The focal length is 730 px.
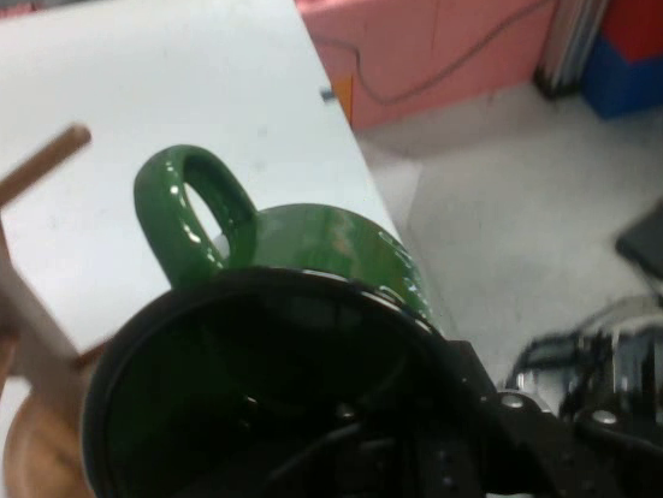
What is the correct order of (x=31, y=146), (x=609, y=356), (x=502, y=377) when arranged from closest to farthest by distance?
(x=31, y=146) < (x=609, y=356) < (x=502, y=377)

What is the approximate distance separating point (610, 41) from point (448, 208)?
0.428 m

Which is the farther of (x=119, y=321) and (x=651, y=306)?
(x=651, y=306)

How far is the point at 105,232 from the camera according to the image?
605mm

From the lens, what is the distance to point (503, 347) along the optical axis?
1.169m

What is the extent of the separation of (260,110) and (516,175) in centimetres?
78.7

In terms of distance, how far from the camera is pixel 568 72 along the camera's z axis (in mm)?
1418

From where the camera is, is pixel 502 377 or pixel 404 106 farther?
pixel 404 106

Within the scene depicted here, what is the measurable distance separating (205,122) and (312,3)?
1.837 feet

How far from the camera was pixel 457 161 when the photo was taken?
4.494 feet

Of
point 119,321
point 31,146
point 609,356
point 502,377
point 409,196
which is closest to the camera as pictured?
point 119,321

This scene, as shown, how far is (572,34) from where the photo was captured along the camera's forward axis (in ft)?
4.386

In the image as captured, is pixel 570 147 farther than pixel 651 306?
Yes

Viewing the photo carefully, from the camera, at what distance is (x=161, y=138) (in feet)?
2.170

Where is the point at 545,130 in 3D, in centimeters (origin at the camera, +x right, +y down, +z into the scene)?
(41.4, -23.0, 141.4)

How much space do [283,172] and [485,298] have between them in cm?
66.6

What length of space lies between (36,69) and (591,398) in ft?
2.323

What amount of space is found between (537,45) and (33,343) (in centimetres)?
125.8

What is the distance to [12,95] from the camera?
69.2 cm

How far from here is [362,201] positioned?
62.3cm

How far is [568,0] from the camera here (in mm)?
1301

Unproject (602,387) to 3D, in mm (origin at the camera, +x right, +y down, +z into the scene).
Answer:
(312, 160, 852)

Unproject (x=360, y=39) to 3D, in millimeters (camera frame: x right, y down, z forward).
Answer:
(49, -356, 1230)
